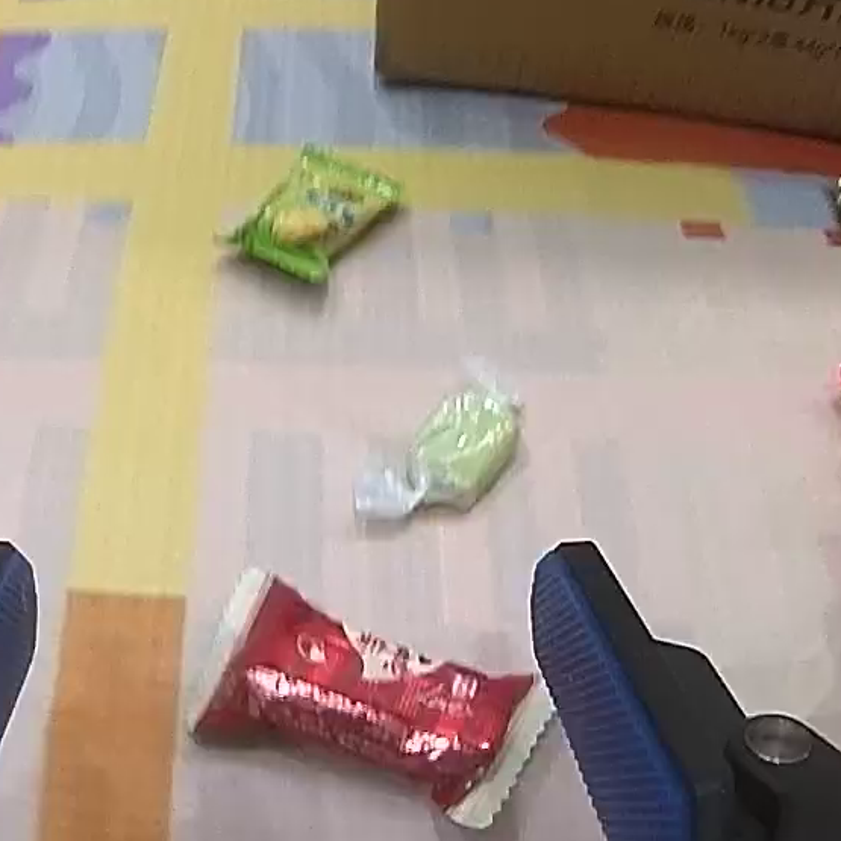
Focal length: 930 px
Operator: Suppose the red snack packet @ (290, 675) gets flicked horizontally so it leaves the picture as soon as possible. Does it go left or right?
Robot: left
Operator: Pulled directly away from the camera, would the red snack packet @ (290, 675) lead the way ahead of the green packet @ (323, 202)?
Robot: no
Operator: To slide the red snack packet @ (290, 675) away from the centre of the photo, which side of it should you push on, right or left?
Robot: right
